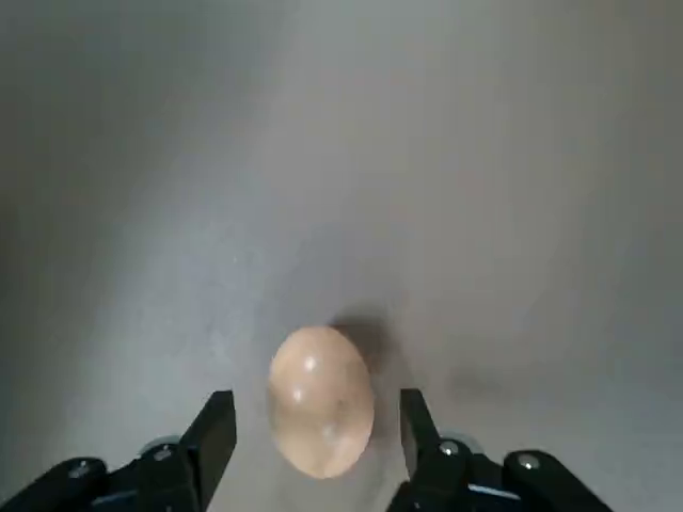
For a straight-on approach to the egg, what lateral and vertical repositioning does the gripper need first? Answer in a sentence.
In the plane at right angles to the fingers, the tool must move to align with the egg by 0.1 centimetres right and 0.5 centimetres up.
